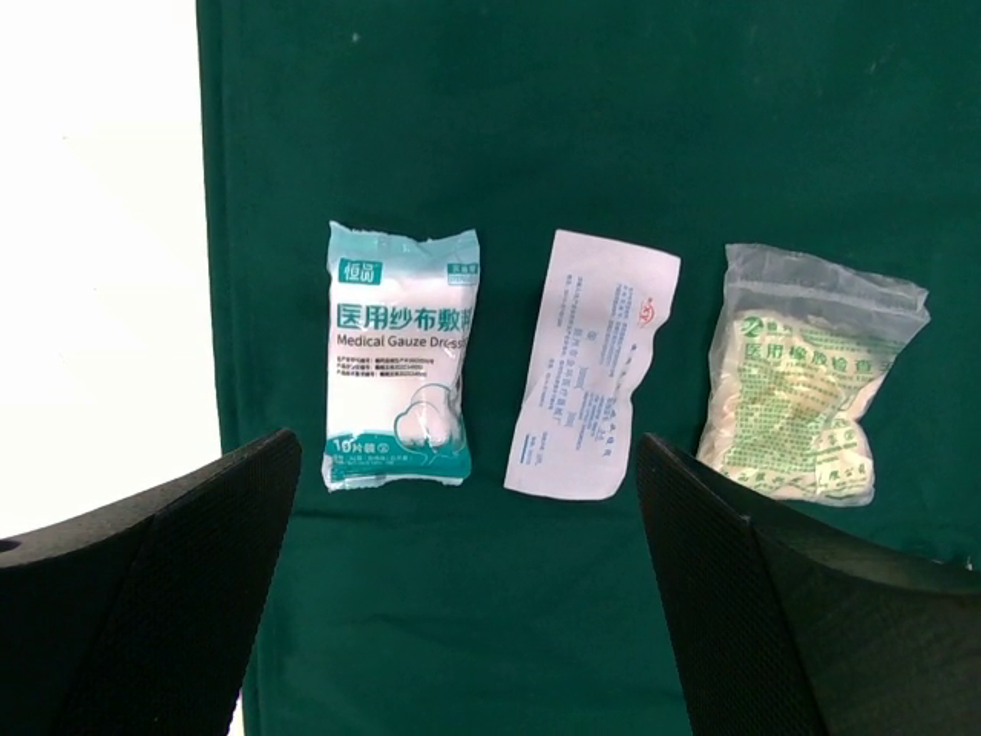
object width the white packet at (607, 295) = 48 mm
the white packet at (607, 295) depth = 243 mm
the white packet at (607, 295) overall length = 114 mm
